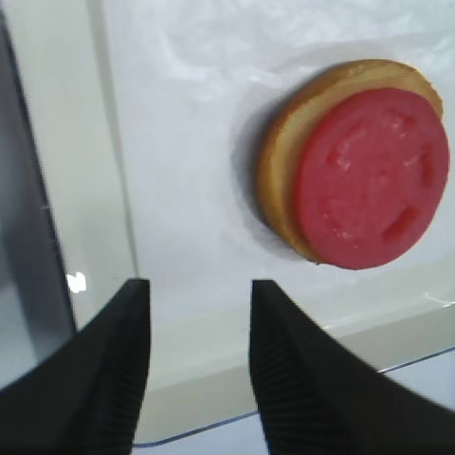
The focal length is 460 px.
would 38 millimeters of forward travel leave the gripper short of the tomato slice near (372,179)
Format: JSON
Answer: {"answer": true}
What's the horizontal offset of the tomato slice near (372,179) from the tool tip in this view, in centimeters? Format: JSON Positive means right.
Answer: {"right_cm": 7.6}
